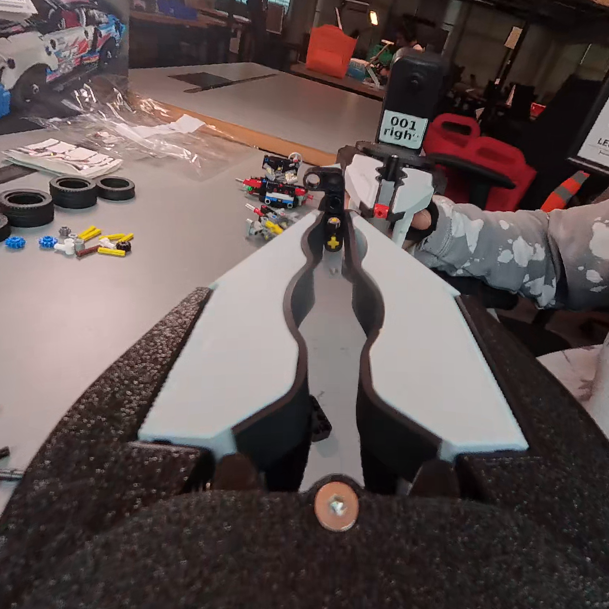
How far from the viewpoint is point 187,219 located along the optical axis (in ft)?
1.555

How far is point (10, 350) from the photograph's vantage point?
0.923 feet

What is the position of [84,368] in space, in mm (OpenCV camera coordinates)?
(-145, 39, 282)

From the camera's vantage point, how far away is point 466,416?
0.225 feet

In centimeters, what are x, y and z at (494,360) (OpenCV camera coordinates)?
(3.8, 1.1, 7.7)

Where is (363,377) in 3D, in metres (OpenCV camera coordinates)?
(0.012, 0.013, 0.076)

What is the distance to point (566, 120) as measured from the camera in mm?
1051

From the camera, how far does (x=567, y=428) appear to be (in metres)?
0.065

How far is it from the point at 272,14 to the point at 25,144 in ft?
16.793

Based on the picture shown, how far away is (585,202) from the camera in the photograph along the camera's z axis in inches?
87.10

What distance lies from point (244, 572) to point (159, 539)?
12mm

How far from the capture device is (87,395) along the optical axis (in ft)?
0.252

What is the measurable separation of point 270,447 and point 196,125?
0.758 m

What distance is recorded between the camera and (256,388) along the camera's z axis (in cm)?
7.5

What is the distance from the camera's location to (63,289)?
1.100ft
